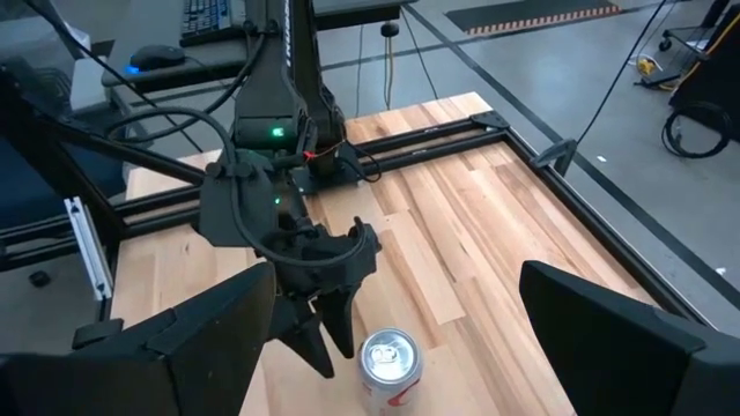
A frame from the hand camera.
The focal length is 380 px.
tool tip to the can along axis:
17.6 cm.
